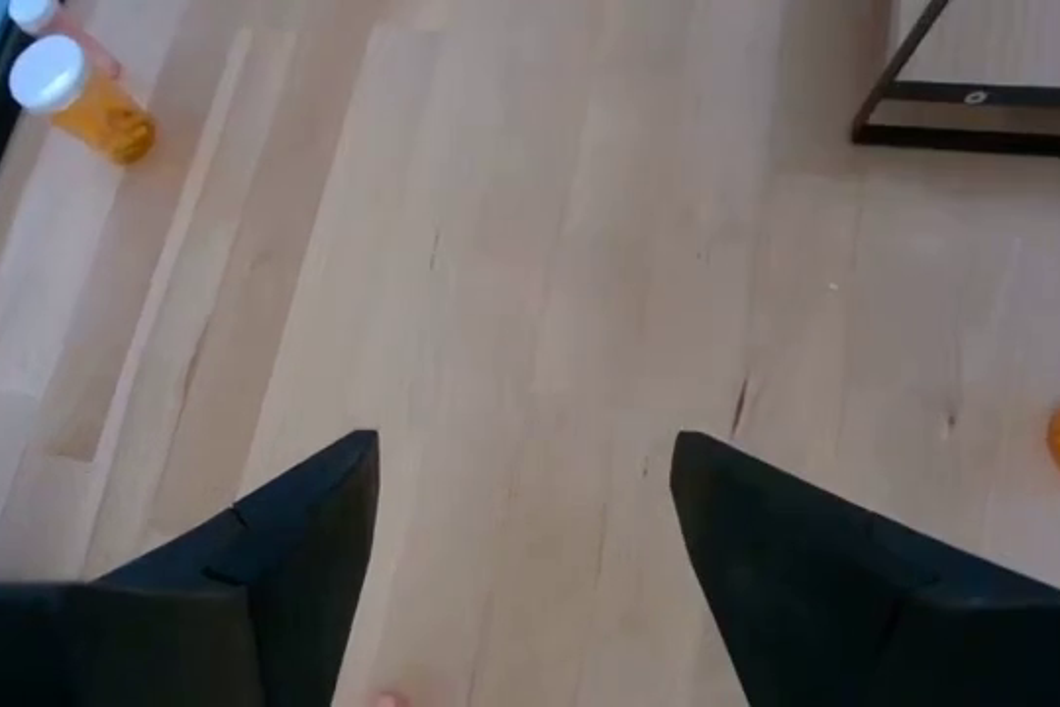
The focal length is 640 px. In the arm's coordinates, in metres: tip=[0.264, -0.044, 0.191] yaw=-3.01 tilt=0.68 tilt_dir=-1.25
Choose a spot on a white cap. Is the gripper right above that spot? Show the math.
White cap: pixel (50, 75)
Spot straight below the gripper: (558, 532)
Error right in the picture: about -0.262 m
Error up in the picture: about 0.240 m
Picture right, in the arm's axes = (cos(yaw), sin(yaw)) = (cos(-3.01), sin(-3.01)) = (-0.991, -0.131)
Picture up, in the arm's axes = (-sin(yaw), cos(yaw)) = (0.131, -0.991)
Move = error right * picture right + error up * picture up = -0.262 * (-0.991, -0.131) + 0.240 * (0.131, -0.991) = (0.291, -0.204) m
Goal = tip + move = (0.264, -0.044) + (0.291, -0.204) = (0.555, -0.248) m
Length of the move = sqrt(0.291^2 + (-0.204)^2) = 0.355 m
Lined up (within 0.02 m)? 0.355 >= 0.02, so no
